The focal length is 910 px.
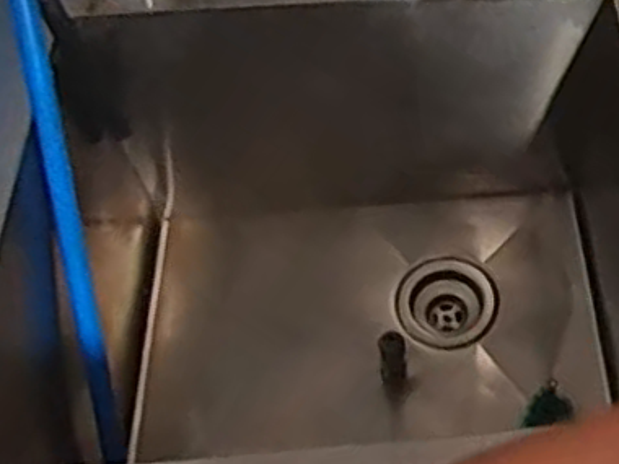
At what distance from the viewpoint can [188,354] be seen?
1167 millimetres

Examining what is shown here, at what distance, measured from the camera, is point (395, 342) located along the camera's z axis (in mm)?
985

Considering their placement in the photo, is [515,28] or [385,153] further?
[385,153]

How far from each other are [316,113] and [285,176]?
11.5cm

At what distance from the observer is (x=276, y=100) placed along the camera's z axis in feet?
3.48

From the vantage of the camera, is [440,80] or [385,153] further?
[385,153]

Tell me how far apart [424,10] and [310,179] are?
1.142ft

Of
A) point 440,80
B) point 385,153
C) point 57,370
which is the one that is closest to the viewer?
point 57,370

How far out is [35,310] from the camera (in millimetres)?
839

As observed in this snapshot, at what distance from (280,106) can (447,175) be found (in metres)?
0.24

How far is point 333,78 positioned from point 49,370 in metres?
0.41

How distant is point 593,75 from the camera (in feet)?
3.52

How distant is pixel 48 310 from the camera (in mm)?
860

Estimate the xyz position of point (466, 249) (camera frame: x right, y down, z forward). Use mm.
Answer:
(203, 24, 1160)

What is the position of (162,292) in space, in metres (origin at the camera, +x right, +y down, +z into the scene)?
(-0.169, 0.069, 1.162)

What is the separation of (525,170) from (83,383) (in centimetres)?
56.4

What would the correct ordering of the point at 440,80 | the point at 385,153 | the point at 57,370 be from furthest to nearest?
the point at 385,153 > the point at 440,80 > the point at 57,370

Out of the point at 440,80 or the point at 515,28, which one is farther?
the point at 440,80

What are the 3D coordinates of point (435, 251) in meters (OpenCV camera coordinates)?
(0.164, 0.025, 1.174)

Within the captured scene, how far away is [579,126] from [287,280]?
0.42 meters

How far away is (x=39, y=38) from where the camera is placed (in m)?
0.84

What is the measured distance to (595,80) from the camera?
42.37 inches

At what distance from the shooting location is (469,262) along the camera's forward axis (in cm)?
110.1
